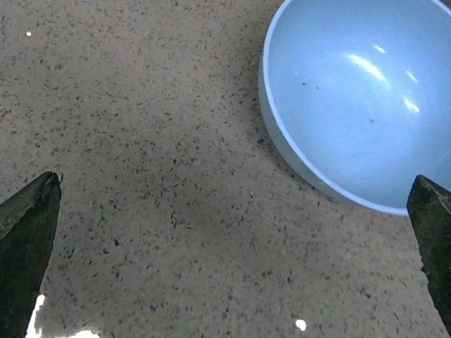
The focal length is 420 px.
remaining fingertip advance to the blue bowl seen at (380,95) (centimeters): 16.0
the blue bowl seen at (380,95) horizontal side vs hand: right
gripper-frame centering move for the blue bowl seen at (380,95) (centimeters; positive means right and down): 11.1, 5.9
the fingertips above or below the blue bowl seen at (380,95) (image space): below
